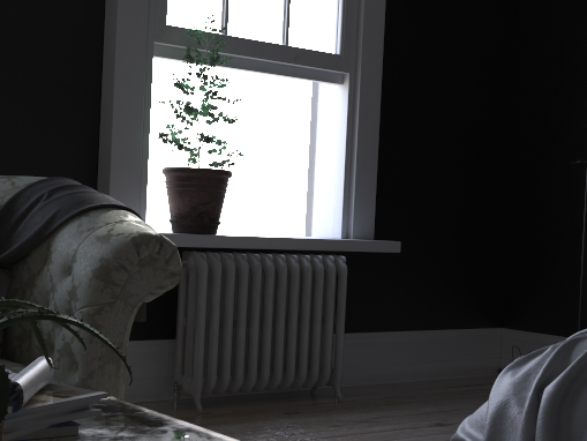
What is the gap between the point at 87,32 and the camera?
5175 millimetres

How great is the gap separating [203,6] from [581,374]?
2.98 meters

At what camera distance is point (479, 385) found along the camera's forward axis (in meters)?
6.72

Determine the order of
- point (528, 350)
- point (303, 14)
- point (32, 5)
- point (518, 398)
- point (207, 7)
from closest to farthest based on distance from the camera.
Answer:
point (518, 398)
point (32, 5)
point (207, 7)
point (303, 14)
point (528, 350)

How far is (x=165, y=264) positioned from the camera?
11.6 ft

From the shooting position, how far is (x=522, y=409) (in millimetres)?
3567

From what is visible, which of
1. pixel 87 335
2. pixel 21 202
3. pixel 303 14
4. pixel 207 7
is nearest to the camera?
pixel 87 335

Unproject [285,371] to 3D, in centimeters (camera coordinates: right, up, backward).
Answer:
(-5, -85, -578)

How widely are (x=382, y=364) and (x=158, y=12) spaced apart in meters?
2.65

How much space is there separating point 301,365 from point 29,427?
3870mm

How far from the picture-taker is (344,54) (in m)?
6.13

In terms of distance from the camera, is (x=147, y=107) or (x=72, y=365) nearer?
(x=72, y=365)

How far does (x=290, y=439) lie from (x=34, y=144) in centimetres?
190

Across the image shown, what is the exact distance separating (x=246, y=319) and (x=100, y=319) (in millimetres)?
2036

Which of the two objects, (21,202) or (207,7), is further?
(207,7)

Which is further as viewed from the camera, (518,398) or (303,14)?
(303,14)

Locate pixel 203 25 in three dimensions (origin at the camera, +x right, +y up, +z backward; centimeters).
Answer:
(-49, 105, -552)

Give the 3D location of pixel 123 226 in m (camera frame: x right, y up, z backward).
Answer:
(-0.60, -0.02, -3.59)

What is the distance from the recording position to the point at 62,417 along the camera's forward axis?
1914 mm

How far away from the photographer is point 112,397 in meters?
2.40

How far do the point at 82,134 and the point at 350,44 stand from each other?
182 centimetres

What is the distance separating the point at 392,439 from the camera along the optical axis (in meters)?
4.85

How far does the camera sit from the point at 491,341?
23.6ft
